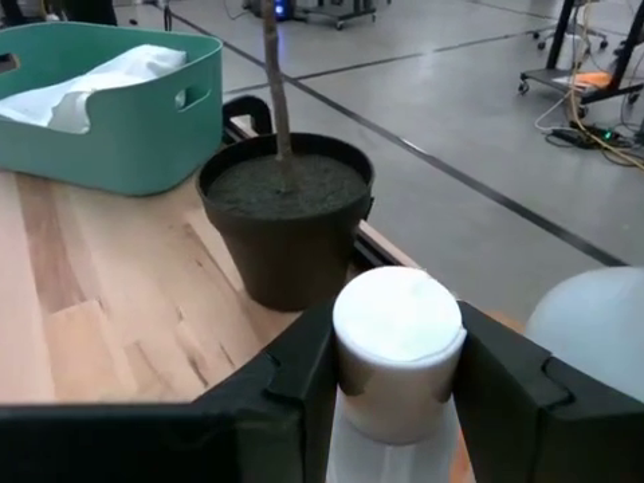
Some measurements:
Assess if the point at [138, 122] is at a larger distance from the camera than the black pot. Write N/A for anything that's not in the picture.
yes
How far is the point at [301, 91] from me, looking through this camera?
roughly 317cm
From the camera, how far is the point at [540, 203]?
roughly 198cm
